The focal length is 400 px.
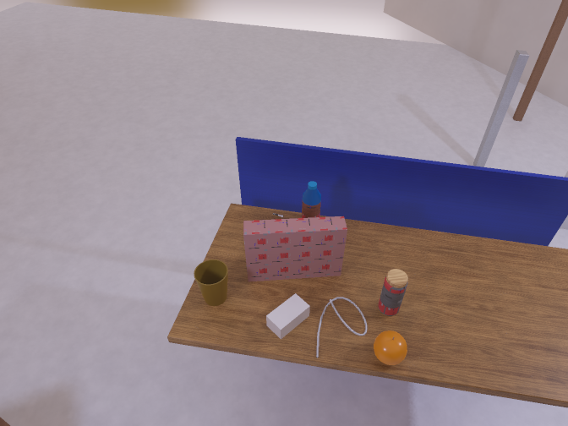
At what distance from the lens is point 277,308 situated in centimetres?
107.9

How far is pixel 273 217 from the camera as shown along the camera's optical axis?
4.653ft

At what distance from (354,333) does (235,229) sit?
0.54m

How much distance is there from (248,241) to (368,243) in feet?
1.47

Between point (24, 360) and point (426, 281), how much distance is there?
1.68 metres

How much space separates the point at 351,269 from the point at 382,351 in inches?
12.64

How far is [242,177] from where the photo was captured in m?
1.58

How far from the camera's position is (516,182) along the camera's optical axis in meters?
1.33

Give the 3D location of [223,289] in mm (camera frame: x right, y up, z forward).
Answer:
(-164, -210, 1106)

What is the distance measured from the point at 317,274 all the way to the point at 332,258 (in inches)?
3.19

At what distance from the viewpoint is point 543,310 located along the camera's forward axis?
1113 millimetres

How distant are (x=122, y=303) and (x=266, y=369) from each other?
0.78 meters

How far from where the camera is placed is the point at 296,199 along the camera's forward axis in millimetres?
1590

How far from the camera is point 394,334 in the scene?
38.69 inches

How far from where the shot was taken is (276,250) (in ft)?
3.68

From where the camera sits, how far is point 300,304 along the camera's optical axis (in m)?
1.09

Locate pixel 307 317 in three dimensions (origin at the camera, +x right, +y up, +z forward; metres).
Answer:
(0.066, -0.292, 1.110)

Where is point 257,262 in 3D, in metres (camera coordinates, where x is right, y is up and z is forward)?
(-0.075, -0.142, 1.150)
